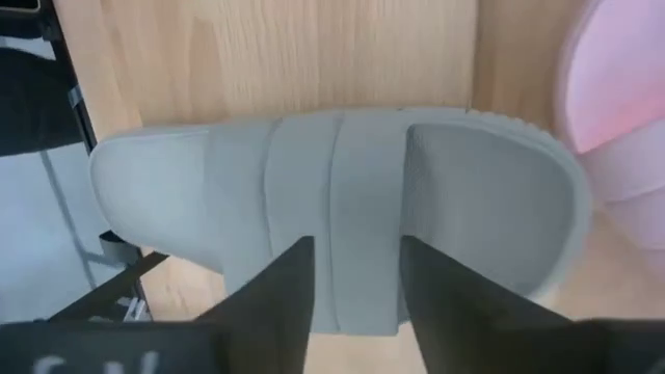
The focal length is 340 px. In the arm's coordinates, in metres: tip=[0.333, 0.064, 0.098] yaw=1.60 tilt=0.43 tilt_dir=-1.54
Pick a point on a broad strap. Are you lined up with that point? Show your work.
Broad strap: pixel (348, 208)
Spot straight below the gripper: (377, 225)
Error right in the picture ≈ -0.011 m
Error up in the picture ≈ 0.005 m
Picture right, in the arm's axes = (cos(yaw), sin(yaw)) = (cos(1.60), sin(1.60)) = (-0.029, 1.000)
Picture up, in the arm's axes = (-sin(yaw), cos(yaw)) = (-1.000, -0.029)
Move = error right × picture right + error up × picture up = -0.011 × (-0.029, 1.000) + 0.005 × (-1.000, -0.029) = (-0.005, -0.011) m
Target = tip + move = (0.333, 0.064) + (-0.005, -0.011) = (0.328, 0.053) m
Distance to move = √((-0.005)² + (-0.011)²) = 0.012 m
Lined up (within 0.02 m)? 0.012 < 0.02, so yes
